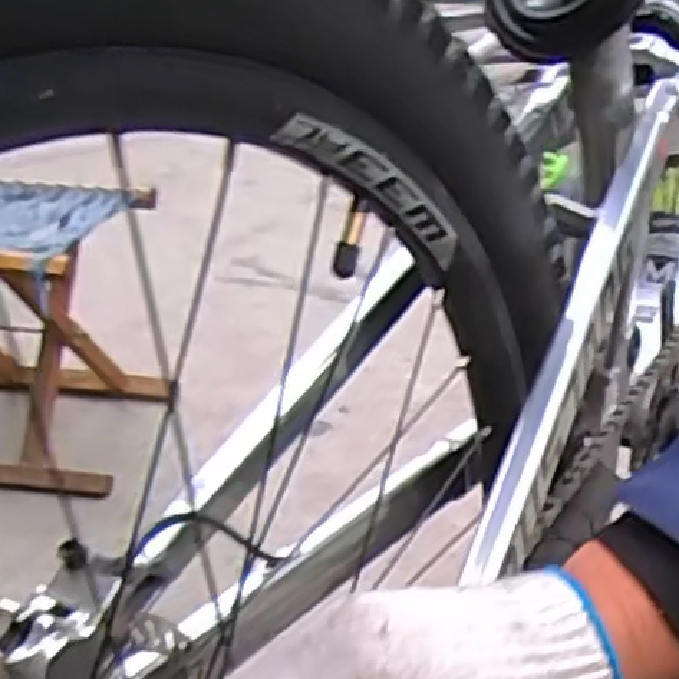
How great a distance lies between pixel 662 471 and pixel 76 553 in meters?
0.225

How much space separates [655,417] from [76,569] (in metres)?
0.380

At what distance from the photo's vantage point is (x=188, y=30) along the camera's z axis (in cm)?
29.7

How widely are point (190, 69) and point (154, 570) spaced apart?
8.78 inches

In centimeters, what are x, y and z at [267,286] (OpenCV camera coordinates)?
(-11.2, -7.9, 165.0)

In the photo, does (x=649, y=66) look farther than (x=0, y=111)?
Yes

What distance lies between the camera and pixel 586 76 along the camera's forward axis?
0.565 metres

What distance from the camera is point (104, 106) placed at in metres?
0.283

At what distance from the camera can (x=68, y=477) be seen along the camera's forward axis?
1.156 meters

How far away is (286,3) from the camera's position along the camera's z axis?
0.318 metres

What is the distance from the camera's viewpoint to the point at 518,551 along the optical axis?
39.0 cm

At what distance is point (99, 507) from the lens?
44.69 inches

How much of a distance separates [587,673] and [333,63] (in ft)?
0.701

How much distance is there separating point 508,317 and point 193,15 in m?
0.242

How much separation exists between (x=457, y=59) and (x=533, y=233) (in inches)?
4.55

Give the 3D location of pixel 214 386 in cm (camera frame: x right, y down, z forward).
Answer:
(-16.7, 6.8, 137.5)

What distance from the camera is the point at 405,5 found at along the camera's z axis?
1.192 ft

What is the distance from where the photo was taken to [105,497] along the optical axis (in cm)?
114.3

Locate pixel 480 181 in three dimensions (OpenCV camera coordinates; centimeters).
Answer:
(6.1, -6.7, 44.2)
